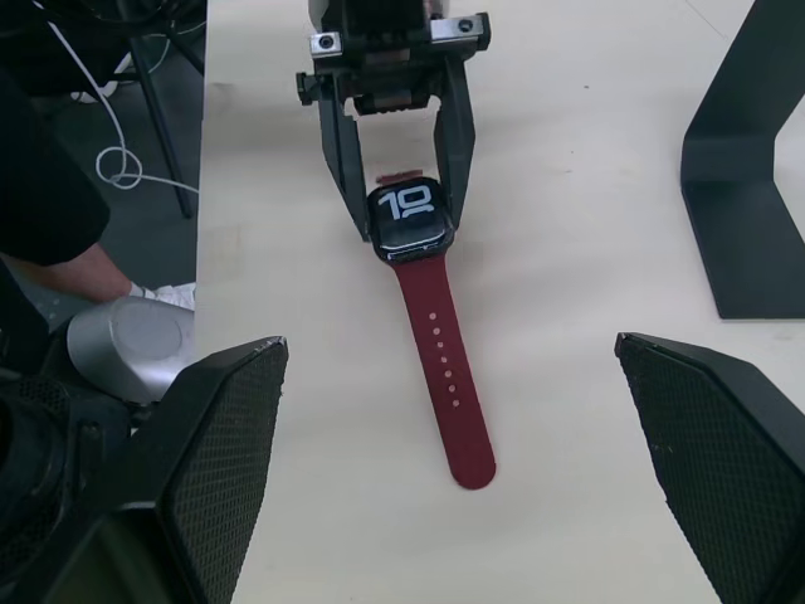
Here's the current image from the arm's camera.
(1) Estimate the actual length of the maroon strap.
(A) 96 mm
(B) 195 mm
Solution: A
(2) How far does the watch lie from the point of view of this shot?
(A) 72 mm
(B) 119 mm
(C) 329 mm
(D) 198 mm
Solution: D
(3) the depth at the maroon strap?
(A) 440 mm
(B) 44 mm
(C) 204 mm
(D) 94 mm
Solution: C
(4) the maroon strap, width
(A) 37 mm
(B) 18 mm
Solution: B
